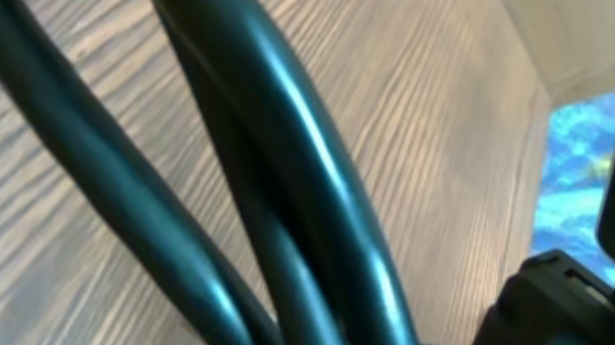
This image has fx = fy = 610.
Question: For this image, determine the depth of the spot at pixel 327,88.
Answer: 0.415 metres

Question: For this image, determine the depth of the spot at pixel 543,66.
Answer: 0.775 metres

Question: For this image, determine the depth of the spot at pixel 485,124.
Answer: 0.606 metres

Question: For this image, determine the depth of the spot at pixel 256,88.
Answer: 0.058 metres

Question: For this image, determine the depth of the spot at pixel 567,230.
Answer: 0.956 metres

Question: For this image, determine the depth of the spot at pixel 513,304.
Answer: 0.165 metres

